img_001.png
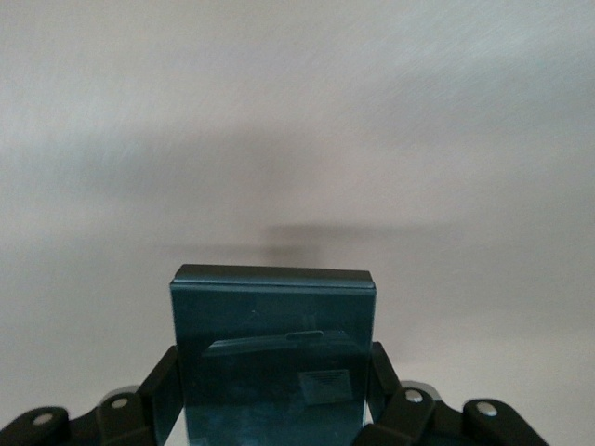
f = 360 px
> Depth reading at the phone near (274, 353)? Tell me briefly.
Looks like 0.128 m.
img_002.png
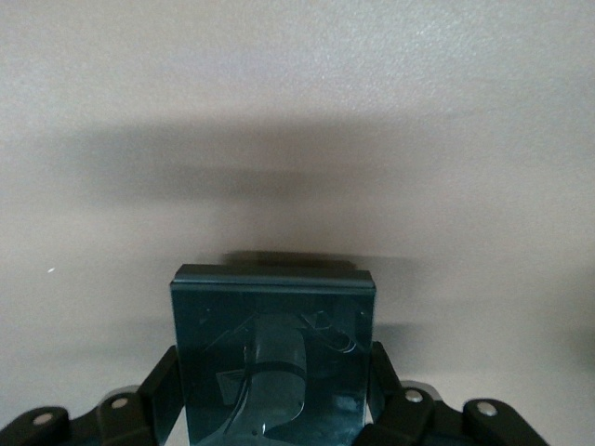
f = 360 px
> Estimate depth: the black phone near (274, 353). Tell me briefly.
Looks like 0.130 m.
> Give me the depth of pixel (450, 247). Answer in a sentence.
Its depth is about 0.142 m.
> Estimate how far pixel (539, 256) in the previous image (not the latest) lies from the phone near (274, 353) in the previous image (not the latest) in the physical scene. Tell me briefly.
Looks like 0.150 m.
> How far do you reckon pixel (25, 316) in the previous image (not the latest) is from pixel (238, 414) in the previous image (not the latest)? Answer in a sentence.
I'd say 0.153 m.
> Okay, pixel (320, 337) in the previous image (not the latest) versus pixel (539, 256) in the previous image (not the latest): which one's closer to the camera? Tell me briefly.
Pixel (320, 337) in the previous image (not the latest).
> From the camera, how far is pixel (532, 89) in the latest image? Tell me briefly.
About 0.122 m from the camera.
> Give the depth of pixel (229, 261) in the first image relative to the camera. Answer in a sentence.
It's about 0.191 m away.
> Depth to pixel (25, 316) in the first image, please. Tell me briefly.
About 0.205 m.
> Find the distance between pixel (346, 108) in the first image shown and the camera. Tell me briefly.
Somewhere near 0.166 m.
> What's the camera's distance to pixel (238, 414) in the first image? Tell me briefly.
Maybe 0.135 m.
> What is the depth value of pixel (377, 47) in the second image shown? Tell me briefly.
Roughly 0.121 m from the viewpoint.
